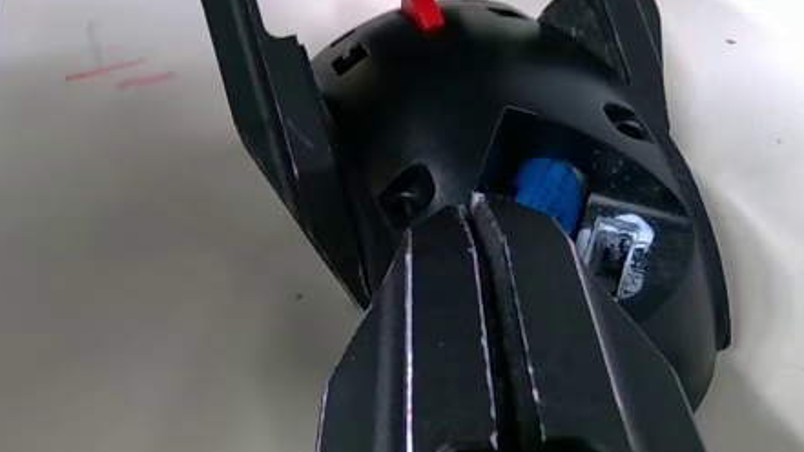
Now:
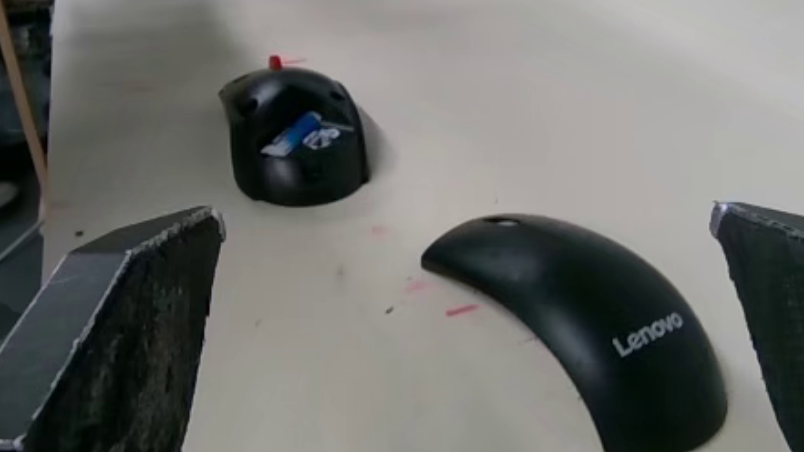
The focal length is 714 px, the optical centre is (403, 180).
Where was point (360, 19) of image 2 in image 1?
out of view
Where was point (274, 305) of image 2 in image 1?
out of view
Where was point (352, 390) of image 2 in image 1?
out of view
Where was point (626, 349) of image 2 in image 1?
out of view
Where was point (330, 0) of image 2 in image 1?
out of view
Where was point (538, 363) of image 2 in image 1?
out of view
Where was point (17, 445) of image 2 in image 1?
on the gripper
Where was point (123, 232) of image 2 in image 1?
on the gripper
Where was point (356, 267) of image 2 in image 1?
out of view
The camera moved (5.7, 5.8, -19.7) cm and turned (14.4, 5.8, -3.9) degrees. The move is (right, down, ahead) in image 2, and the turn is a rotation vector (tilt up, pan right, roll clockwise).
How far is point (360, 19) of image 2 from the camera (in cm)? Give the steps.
Match in image 1: out of view, so can't triangulate
Depth by eye ≈ 47.1 cm
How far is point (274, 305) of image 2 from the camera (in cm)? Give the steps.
Match in image 1: out of view, so can't triangulate
Depth by eye ≈ 25.0 cm
